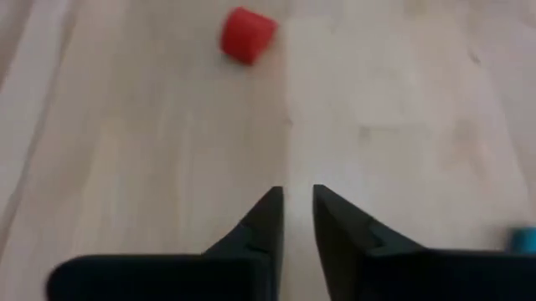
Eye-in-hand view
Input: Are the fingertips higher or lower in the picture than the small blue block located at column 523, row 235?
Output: higher
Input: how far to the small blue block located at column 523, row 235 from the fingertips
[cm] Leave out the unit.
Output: 13.3
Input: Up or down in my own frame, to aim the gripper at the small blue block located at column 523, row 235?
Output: down
